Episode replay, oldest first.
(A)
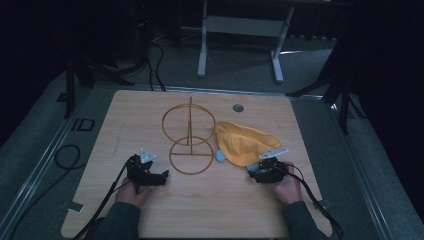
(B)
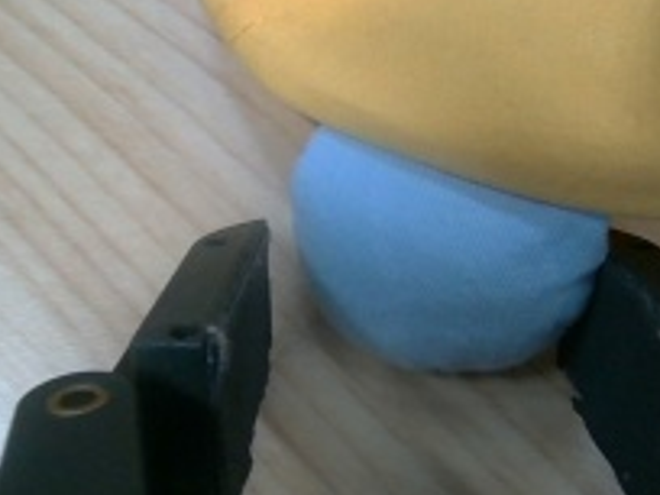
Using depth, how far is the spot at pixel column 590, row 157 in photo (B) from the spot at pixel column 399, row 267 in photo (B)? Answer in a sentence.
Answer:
The distance of the spot at pixel column 590, row 157 in photo (B) from the spot at pixel column 399, row 267 in photo (B) is about 30 mm.
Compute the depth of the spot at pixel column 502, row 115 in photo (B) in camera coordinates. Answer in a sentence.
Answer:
Measured from the camera, the spot at pixel column 502, row 115 in photo (B) is 82 mm away.
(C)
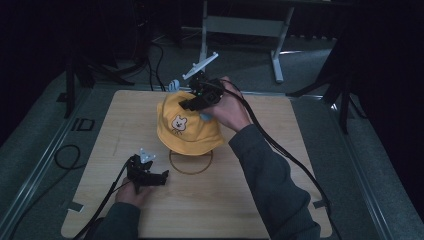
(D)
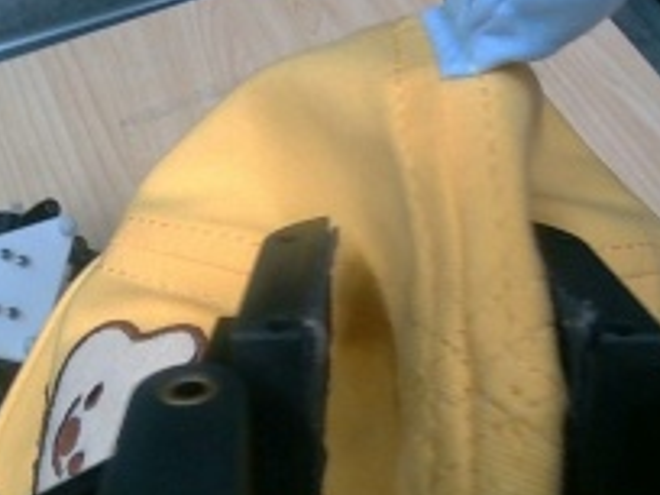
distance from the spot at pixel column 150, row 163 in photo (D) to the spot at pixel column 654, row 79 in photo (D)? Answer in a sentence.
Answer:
The spot at pixel column 654, row 79 in photo (D) lies at a distance from the spot at pixel column 150, row 163 in photo (D) of about 337 mm.
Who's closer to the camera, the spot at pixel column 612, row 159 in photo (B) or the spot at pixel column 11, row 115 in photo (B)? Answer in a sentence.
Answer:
Of the spot at pixel column 11, row 115 in photo (B) and the spot at pixel column 612, row 159 in photo (B), the one nearer the lens is the spot at pixel column 612, row 159 in photo (B).
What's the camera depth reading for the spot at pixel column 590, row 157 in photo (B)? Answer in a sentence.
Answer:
The distance from the camera to the spot at pixel column 590, row 157 in photo (B) is 77 mm.
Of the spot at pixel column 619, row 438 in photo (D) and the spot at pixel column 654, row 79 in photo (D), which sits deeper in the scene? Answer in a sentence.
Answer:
In terms of distance to the camera, between the spot at pixel column 619, row 438 in photo (D) and the spot at pixel column 654, row 79 in photo (D) the larger belongs to the spot at pixel column 654, row 79 in photo (D).
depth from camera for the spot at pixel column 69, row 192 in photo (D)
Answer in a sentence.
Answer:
The spot at pixel column 69, row 192 in photo (D) has a depth from the camera of 417 mm.
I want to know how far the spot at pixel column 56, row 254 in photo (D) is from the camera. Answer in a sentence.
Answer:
The camera sees the spot at pixel column 56, row 254 in photo (D) at a depth of 275 mm.
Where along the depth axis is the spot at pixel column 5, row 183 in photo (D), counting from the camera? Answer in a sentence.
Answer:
In camera coordinates, the spot at pixel column 5, row 183 in photo (D) has a depth of 419 mm.
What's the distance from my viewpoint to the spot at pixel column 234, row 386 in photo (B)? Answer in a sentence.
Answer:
The camera is separated from the spot at pixel column 234, row 386 in photo (B) by 76 mm.
